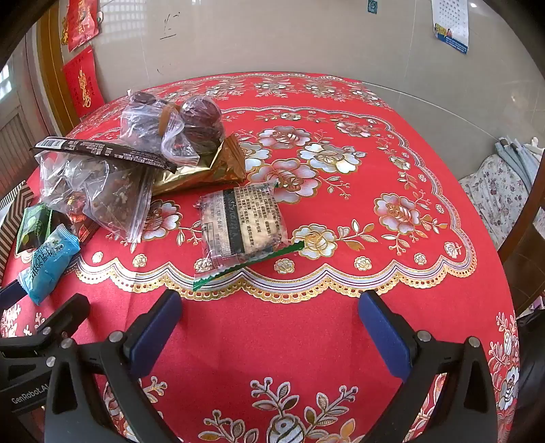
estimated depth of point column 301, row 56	423 millimeters
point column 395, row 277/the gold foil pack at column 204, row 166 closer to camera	Point column 395, row 277
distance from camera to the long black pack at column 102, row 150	110 millimeters
